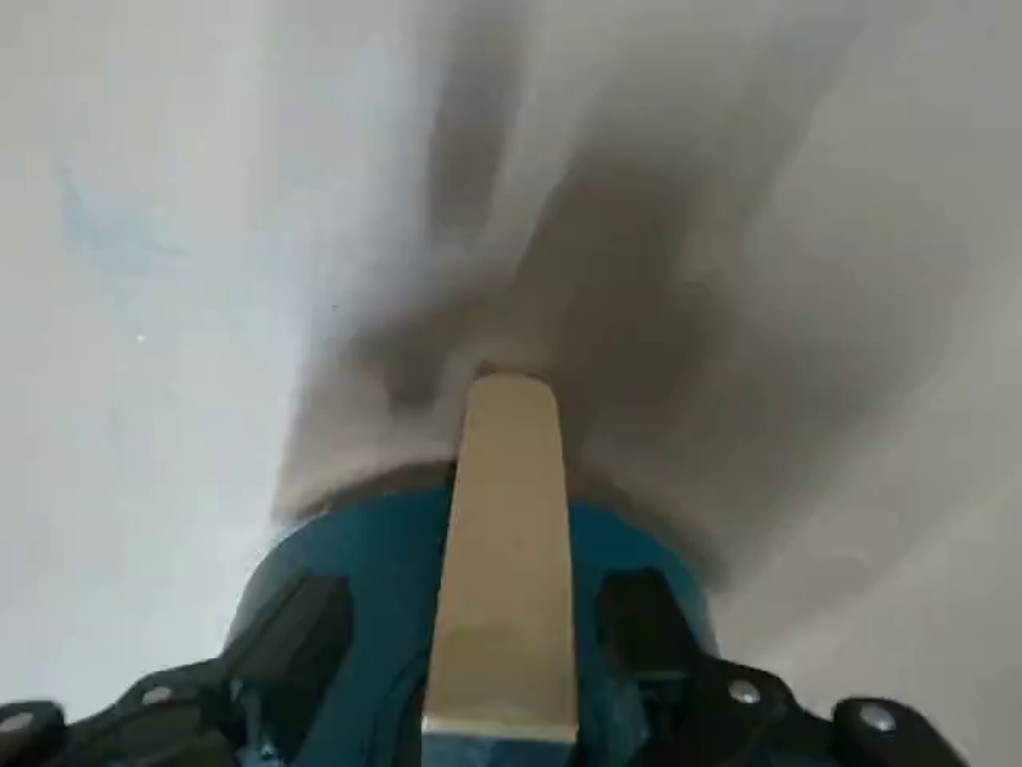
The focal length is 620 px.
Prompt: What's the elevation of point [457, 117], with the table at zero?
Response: around 0 mm

